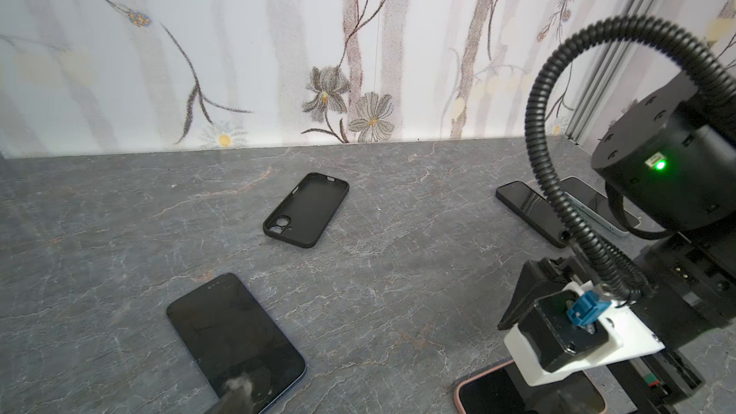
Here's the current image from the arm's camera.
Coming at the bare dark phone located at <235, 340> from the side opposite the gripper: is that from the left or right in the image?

left

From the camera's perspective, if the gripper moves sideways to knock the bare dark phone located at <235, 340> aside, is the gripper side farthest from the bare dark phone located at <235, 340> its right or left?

right

